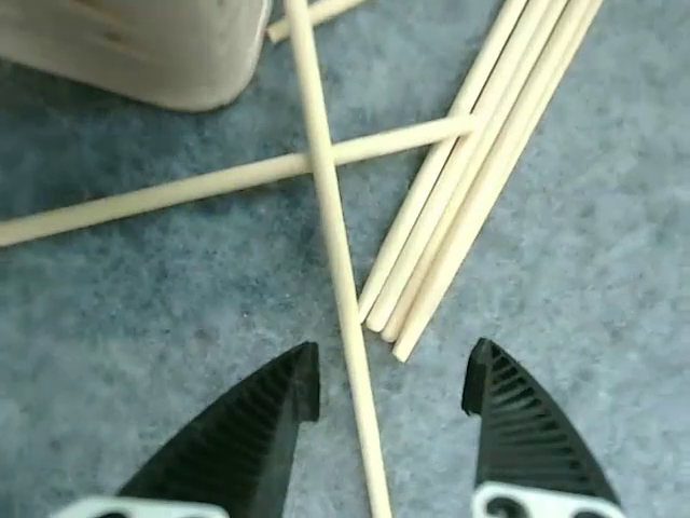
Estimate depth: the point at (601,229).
around 16.0 centimeters
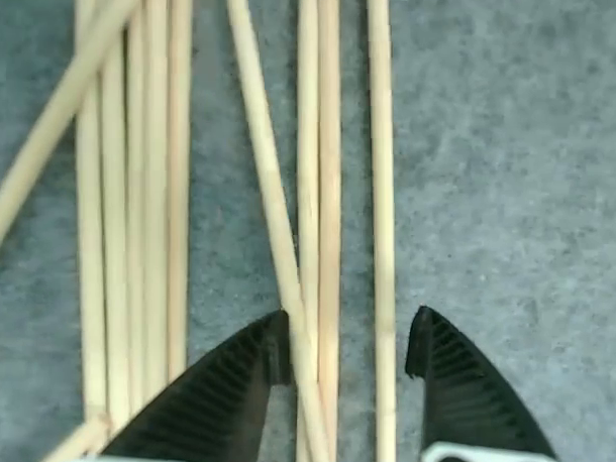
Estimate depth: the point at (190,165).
around 12.6 centimeters
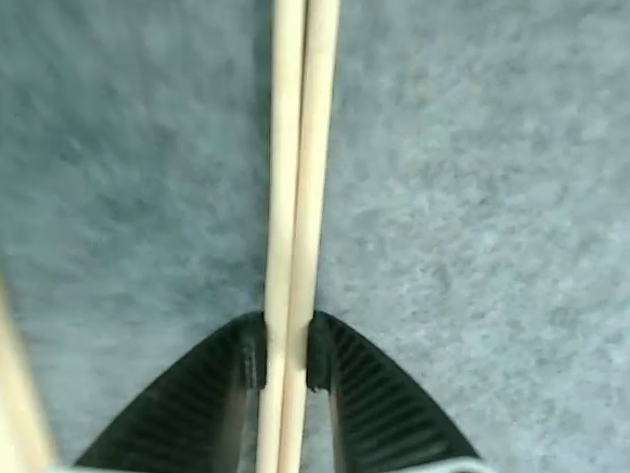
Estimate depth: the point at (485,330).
around 12.9 centimeters
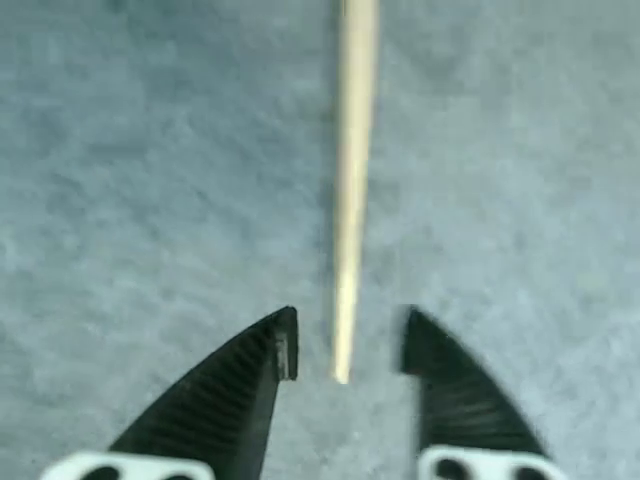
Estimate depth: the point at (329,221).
around 13.9 centimeters
